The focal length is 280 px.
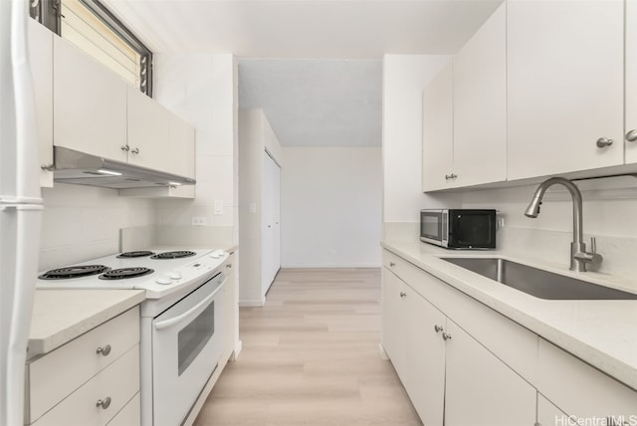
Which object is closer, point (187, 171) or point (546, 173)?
point (546, 173)

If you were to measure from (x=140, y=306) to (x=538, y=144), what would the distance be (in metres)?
1.73

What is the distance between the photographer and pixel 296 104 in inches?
151

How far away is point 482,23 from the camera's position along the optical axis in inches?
75.1

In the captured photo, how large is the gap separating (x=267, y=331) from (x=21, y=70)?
2646 mm

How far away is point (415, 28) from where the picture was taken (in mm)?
1969

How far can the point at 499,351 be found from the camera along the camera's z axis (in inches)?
32.5

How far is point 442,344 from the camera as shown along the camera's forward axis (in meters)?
1.20

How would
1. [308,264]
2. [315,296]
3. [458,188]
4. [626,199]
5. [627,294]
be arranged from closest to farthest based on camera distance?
1. [627,294]
2. [626,199]
3. [458,188]
4. [315,296]
5. [308,264]

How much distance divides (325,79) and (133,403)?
10.3 feet

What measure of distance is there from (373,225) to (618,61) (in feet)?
15.9

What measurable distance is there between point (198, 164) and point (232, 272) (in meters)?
0.91

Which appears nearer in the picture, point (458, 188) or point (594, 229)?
point (594, 229)

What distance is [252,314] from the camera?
10.6 ft

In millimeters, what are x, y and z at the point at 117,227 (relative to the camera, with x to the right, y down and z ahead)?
(-1373, 99, 1929)

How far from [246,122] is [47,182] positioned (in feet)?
8.67

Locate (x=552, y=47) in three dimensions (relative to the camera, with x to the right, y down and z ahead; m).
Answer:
(0.89, -0.63, 1.08)

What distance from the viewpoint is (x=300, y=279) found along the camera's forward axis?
186 inches

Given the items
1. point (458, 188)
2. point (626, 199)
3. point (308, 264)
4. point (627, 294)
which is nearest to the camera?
point (627, 294)

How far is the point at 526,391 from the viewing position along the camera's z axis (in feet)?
2.37

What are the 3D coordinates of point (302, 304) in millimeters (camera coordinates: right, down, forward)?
(-206, 1141, 3531)

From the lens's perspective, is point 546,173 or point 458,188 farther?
point 458,188

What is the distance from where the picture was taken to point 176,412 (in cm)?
125
